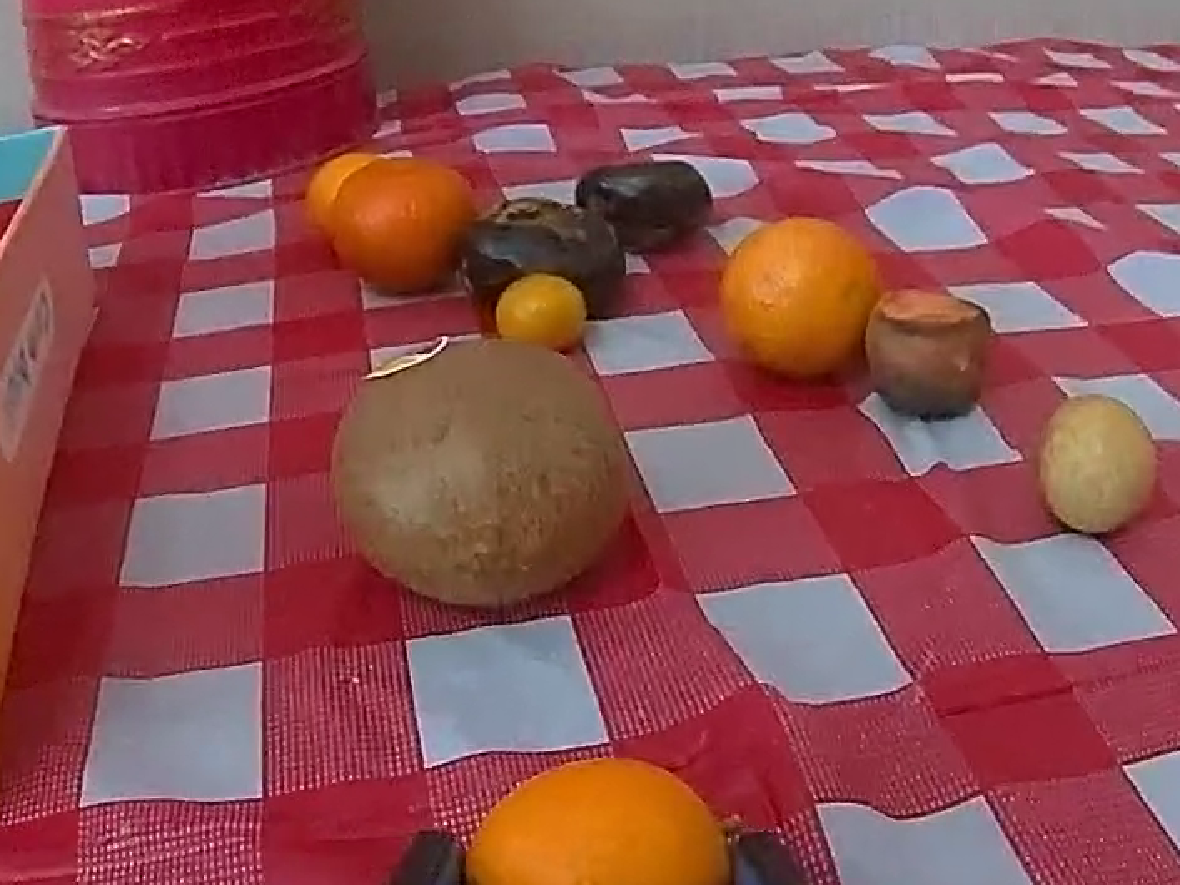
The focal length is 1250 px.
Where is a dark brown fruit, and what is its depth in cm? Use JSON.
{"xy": [483, 460], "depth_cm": 20.7}
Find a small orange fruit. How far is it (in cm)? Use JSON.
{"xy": [595, 867], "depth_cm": 13.5}
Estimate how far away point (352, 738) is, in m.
0.199
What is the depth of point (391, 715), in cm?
20.3
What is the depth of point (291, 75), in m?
0.452
